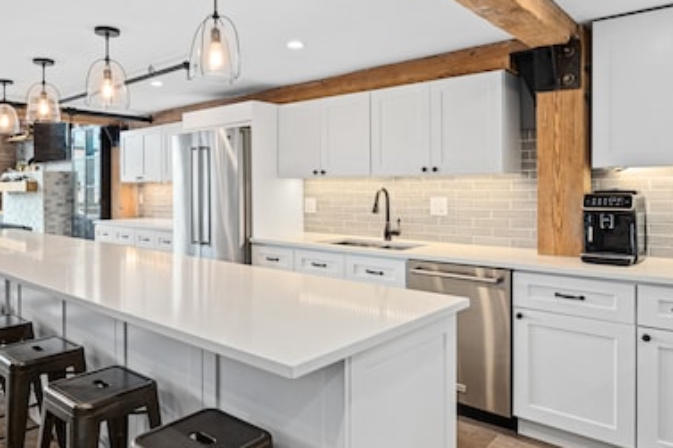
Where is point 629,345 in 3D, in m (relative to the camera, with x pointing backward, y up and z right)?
(-2.66, -0.56, 1.35)

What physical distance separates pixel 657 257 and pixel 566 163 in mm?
699

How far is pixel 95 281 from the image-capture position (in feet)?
7.42

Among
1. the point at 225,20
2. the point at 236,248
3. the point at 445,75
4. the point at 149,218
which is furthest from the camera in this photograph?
the point at 149,218

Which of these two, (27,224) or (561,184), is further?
(27,224)

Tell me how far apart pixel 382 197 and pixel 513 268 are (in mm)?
1544

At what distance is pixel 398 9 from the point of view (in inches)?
109

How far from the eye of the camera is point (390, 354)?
1.71 meters

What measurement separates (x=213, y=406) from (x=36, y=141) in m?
7.42

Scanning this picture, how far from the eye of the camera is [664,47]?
2.77 metres

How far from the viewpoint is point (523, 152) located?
11.7ft

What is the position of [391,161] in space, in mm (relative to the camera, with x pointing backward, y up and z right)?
(-3826, 450, 381)

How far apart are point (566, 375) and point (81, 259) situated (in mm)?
2625

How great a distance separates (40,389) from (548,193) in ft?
9.44

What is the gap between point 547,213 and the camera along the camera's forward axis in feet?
10.5

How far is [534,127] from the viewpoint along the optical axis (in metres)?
3.48

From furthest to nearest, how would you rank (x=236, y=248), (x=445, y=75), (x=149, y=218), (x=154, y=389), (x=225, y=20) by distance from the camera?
(x=149, y=218) > (x=236, y=248) > (x=445, y=75) > (x=225, y=20) > (x=154, y=389)

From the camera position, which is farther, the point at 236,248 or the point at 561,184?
the point at 236,248

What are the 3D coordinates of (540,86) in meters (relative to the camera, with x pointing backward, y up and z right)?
(-3.16, 0.80, 1.17)

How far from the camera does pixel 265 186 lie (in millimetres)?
4461

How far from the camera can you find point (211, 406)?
1.90 m

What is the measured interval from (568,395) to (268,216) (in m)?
2.56

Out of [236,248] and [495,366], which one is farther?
[236,248]
